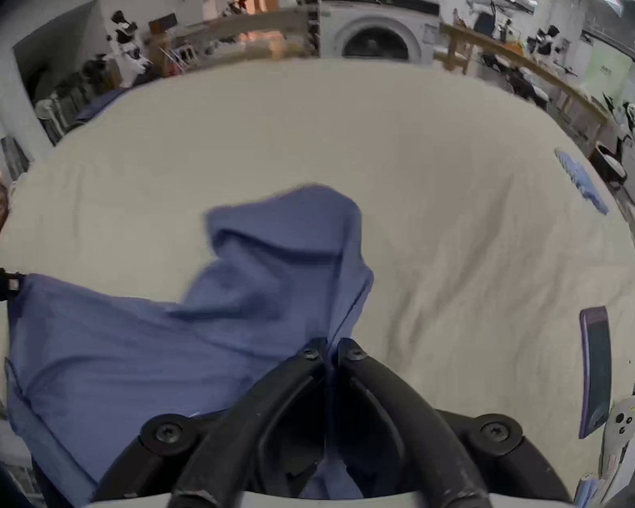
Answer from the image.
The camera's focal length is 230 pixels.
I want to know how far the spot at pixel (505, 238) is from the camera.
around 0.202 m
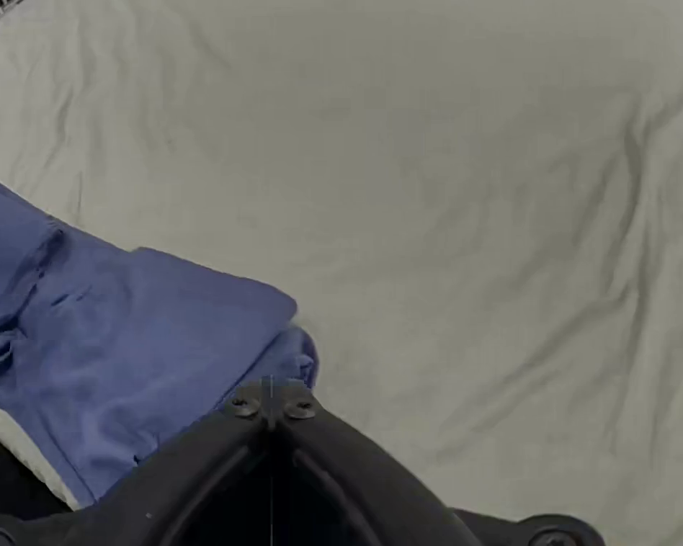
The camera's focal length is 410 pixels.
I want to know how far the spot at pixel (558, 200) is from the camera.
around 0.282 m
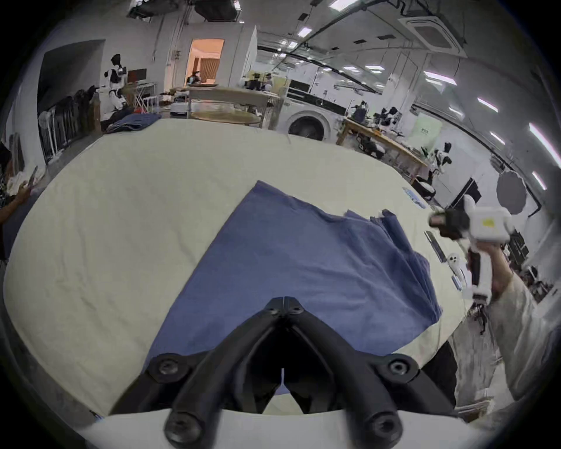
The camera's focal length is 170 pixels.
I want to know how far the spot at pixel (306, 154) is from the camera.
around 0.713 m
